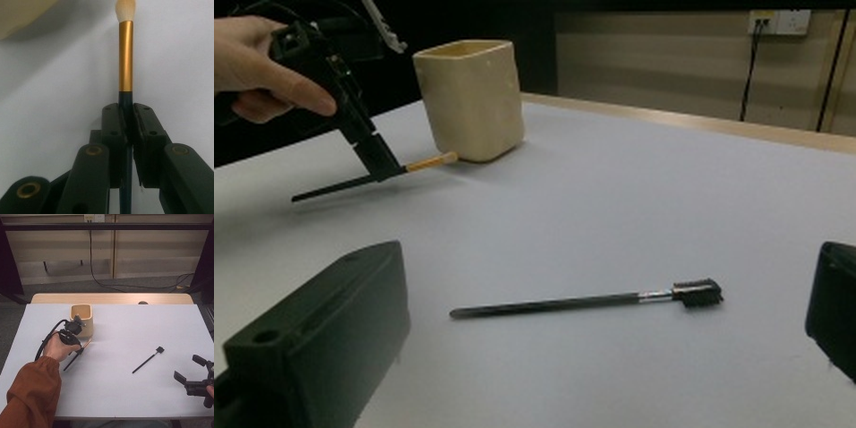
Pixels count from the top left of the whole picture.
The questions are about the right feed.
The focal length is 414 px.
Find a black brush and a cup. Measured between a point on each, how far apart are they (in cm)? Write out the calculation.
Black brush: at (585, 303), depth ≈ 24.9 cm
Cup: at (469, 94), depth ≈ 39.8 cm
Offset across the image ≈ 20.4 cm
Depth offset = 39.8 − 24.9 = 14.9 cm
Total distance = √(offset across the image² + depth offset²) = √(20.4² + 14.9²) = 25.3 cm
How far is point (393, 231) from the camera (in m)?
0.34
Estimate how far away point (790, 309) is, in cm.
23.3
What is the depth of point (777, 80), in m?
1.34
